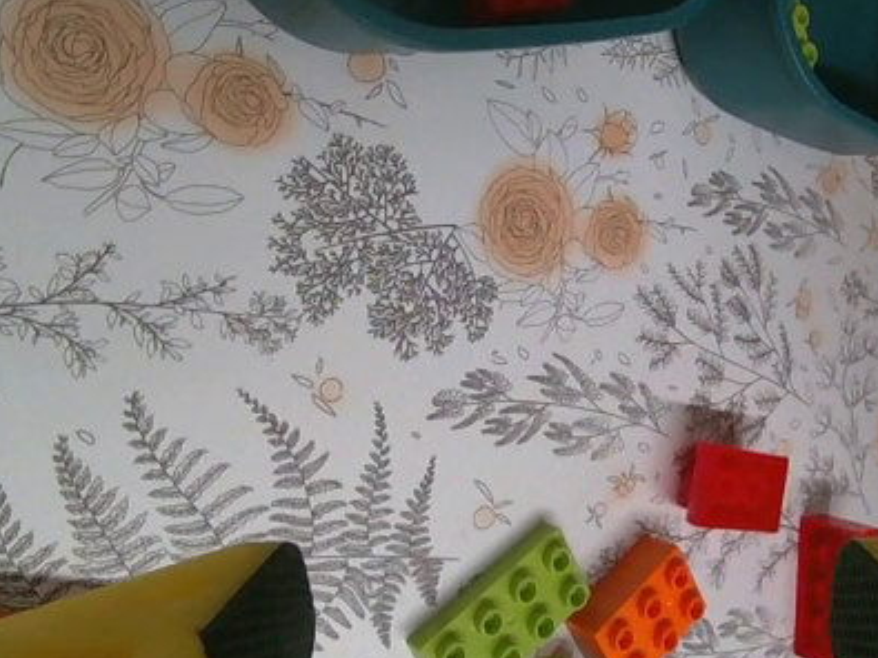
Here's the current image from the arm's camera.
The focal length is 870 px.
Input: Left or right: which direction should I push the red lego at (810, 630) to close its gap with the photo's centre line?
[1] right
[2] left
Output: 2
Input: To look directly at the red lego at (810, 630), should a person sharing the camera's viewpoint turn right or left?
[1] left
[2] right
Output: 2
Input: Nudging the separate orange lego at (639, 612) so it sits nearer the image's vertical centre line means moving it which way, right or left?
[1] left
[2] right
Output: 1
